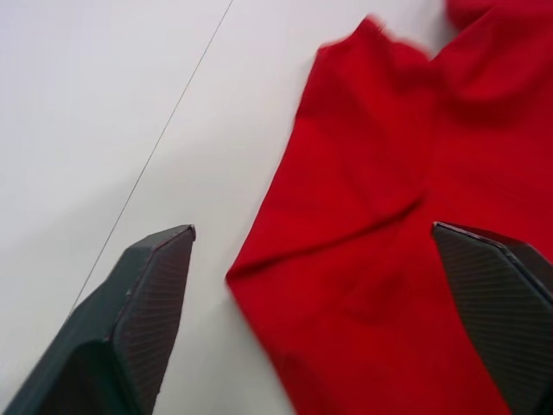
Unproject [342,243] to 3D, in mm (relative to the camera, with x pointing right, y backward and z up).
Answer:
(28, -143, -15)

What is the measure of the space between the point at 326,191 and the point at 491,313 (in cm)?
9.8

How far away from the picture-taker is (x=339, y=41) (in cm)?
19.6

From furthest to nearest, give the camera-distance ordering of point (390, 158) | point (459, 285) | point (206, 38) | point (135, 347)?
point (206, 38) → point (390, 158) → point (459, 285) → point (135, 347)

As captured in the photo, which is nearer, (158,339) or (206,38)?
(158,339)

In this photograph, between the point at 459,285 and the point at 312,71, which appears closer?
the point at 459,285

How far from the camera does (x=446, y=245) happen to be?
92mm

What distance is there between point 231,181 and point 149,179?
0.155 ft

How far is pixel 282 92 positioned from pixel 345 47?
0.045m

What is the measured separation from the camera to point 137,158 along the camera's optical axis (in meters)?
0.189

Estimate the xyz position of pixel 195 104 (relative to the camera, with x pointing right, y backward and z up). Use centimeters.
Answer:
(-4.8, -20.1, 6.1)

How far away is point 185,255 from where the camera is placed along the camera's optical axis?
0.302 feet

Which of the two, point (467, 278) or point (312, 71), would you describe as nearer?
point (467, 278)

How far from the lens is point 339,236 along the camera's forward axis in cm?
14.4

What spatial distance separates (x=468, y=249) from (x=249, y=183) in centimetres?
10.9

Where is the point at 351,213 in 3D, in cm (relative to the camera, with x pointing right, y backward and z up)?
(3.3, -15.0, -0.3)

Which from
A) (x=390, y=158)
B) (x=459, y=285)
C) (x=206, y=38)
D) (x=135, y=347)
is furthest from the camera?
(x=206, y=38)

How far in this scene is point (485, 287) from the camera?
7.3cm

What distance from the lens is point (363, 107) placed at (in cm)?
17.7

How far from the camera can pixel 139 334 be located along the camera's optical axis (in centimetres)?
6.2

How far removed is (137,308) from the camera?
0.200ft

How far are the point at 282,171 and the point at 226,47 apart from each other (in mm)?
102

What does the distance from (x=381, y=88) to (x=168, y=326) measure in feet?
0.530
